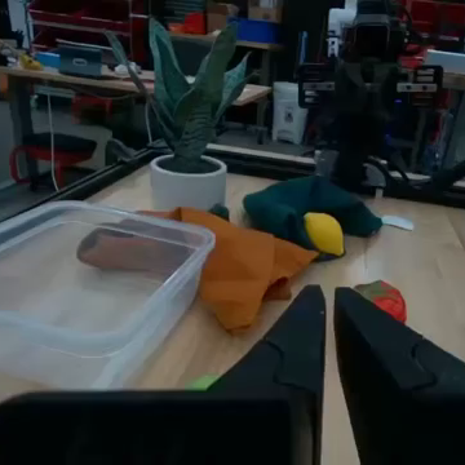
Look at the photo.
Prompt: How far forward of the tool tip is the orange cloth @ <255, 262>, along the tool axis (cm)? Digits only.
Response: 24.4

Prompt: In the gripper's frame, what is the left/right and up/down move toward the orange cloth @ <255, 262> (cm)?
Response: left 4.3, down 9.2

